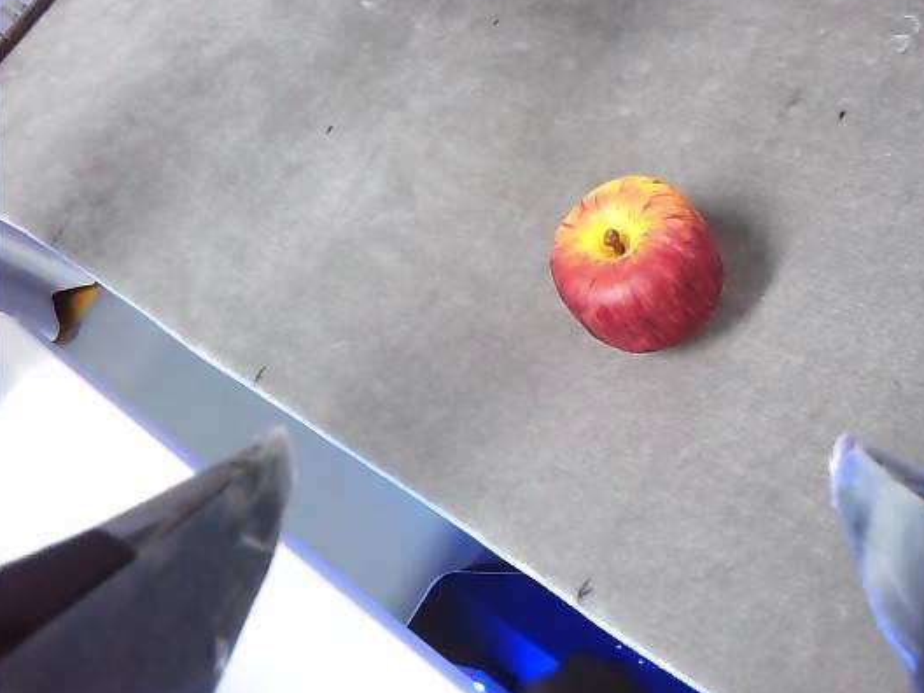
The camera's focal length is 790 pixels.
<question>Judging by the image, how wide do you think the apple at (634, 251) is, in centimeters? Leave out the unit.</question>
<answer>6</answer>
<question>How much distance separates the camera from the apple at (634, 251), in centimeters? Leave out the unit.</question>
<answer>31</answer>
